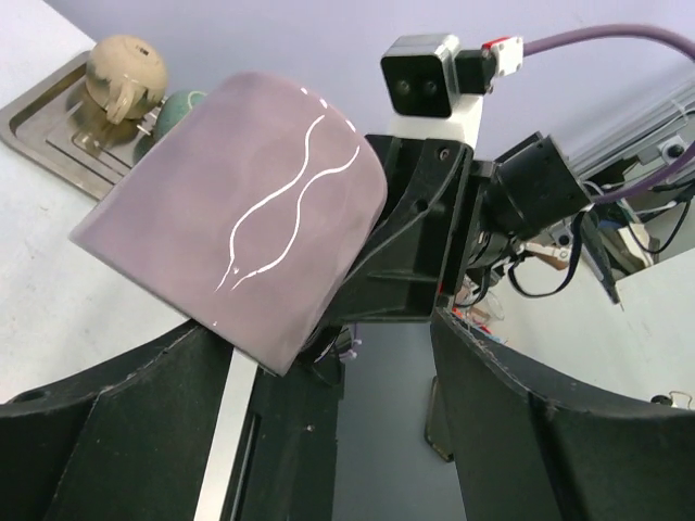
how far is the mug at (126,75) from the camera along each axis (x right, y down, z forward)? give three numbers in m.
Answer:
(-0.292, -0.253, 0.563)
